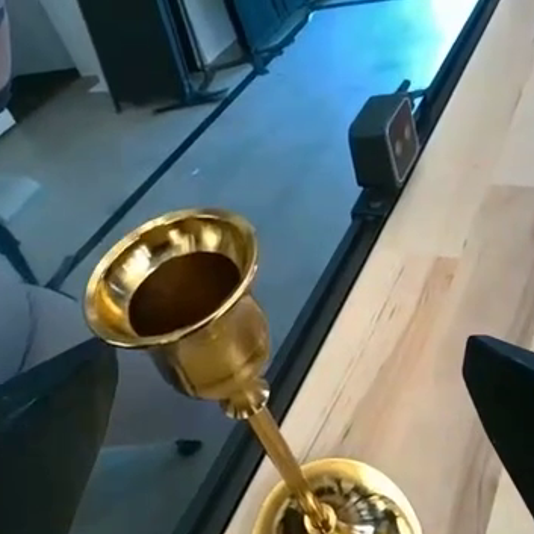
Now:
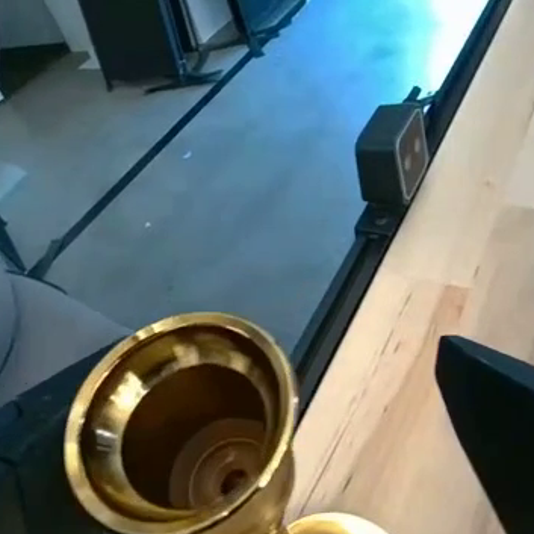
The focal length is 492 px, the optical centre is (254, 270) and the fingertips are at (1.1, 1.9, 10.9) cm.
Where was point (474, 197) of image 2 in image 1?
[462, 179]
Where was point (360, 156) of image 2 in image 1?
[353, 143]
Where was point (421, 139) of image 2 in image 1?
[411, 127]
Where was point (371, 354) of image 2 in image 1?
[368, 320]
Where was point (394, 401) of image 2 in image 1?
[389, 360]
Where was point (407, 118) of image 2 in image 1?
[396, 106]
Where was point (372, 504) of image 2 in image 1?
[370, 450]
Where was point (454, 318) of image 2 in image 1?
[445, 285]
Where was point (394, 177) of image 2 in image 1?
[385, 161]
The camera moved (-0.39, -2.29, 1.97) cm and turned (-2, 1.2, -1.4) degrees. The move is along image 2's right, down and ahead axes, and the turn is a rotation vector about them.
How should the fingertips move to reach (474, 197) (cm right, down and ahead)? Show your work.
Match in image 1: (462, 179)
Lens distortion: small
With the camera's turn undone = (462, 179) rotated by (2, -1.2, 1.4) degrees = (454, 167)
Parallax in y = 167 - 197 = -30 px
Pixels from centre = 167 - 270 = -103 px
Depth = (focal length × move down - pixels from centre × move ahead) / parallax = (492 × (-2.29) - (-103) × 1.97) / (-30) = (-1126.68 - (-202.91)) / (-30) = -923.77 / (-30) = 30.8 cm
Right of the camera = (x - centre x) × depth / focal length = (474 - 254) × 30.8 / 492 = 13.8 cm
Down from the camera = (y - centre y) × depth / focal length = (197 - 270) × 30.8 / 492 = -4.6 cm
From the fingertips = (right, down, depth) - fingertips = (13.8, -4.6, 30.8) - (1.1, 1.9, 10.9) = (12.7, -6.5, 19.9) cm
Between the fingers? no
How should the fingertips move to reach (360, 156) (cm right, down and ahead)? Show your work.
Match in image 1: (353, 143)
Lens distortion: small
With the camera's turn undone = (353, 143) rotated by (2, -1.2, 1.4) degrees = (347, 127)
Parallax in y = 127 - 156 = -29 px
Pixels from centre = 127 - 270 = -143 px
Depth = (focal length × move down - pixels from centre × move ahead) / parallax = (492 × (-2.29) - (-143) × 1.97) / (-29) = (-1126.68 - (-281.71)) / (-29) = -844.97 / (-29) = 29.1 cm
Right of the camera = (x - centre x) × depth / focal length = (360 - 254) × 29.1 / 492 = 6.3 cm
Down from the camera = (y - centre y) × depth / focal length = (156 - 270) × 29.1 / 492 = -6.7 cm
From the fingertips = (right, down, depth) - fingertips = (6.3, -6.7, 29.1) - (1.1, 1.9, 10.9) = (5.2, -8.6, 18.2) cm
Between the fingers? no
